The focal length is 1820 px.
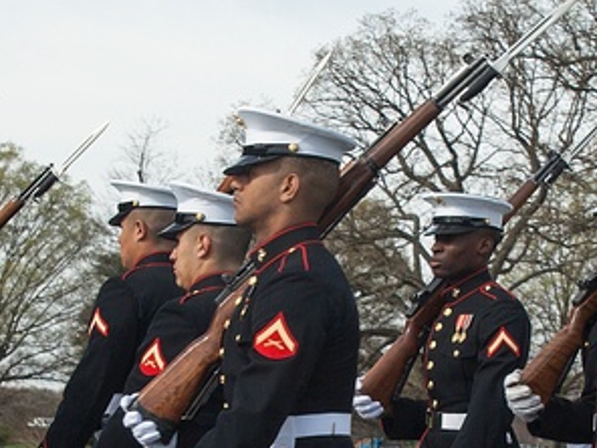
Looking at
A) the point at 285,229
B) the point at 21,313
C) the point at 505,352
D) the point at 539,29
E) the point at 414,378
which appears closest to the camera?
the point at 285,229

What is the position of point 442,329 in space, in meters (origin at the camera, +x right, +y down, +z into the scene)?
(0.69, 0.51, 8.72)

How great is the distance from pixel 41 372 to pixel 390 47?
18330 mm

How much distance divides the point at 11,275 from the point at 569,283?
17.7 meters

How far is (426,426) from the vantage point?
29.1ft

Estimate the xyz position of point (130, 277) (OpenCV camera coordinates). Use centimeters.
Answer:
(-77, 25, 836)

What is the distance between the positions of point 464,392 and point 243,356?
11.5 ft

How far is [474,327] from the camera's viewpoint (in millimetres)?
8537

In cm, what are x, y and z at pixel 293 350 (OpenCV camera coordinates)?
(-1, 35, 502)

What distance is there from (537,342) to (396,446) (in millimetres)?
25774

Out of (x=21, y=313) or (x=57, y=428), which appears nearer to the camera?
(x=57, y=428)

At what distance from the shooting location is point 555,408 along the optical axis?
7536 mm

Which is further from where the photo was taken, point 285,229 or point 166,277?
point 166,277

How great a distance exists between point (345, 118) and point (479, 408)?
26342mm

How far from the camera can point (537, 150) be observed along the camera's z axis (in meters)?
31.4

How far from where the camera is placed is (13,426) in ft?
193

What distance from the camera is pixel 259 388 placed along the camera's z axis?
498 cm

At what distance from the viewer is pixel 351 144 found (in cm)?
561

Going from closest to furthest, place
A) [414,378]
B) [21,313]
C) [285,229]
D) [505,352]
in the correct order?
[285,229] → [505,352] → [414,378] → [21,313]

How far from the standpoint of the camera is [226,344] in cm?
533

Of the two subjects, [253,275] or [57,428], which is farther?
[57,428]

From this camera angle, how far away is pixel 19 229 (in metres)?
47.7

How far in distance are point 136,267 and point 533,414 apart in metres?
2.18
